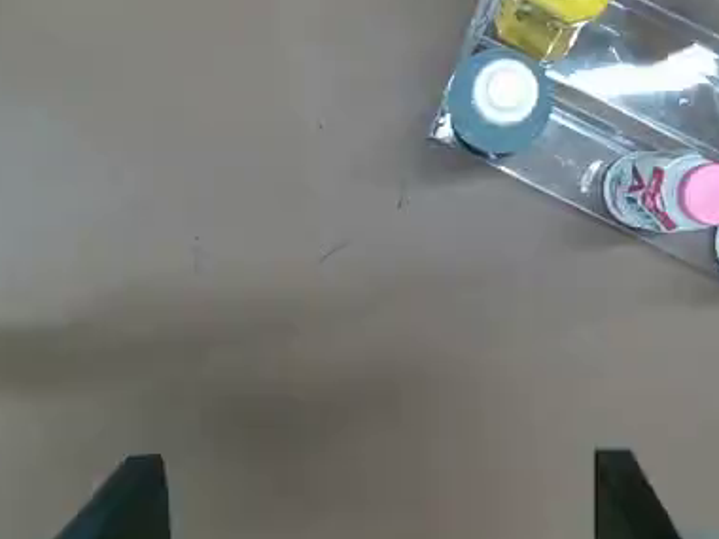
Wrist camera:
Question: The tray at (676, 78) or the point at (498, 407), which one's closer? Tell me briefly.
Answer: The tray at (676, 78).

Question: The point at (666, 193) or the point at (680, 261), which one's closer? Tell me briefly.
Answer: The point at (666, 193).

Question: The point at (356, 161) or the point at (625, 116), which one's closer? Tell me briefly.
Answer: The point at (625, 116).

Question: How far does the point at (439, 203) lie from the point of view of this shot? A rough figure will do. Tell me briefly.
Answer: Maybe 66 cm.

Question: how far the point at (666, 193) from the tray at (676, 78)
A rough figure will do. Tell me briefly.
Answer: Just about 15 cm.

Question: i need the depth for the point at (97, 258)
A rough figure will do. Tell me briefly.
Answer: Roughly 71 cm.

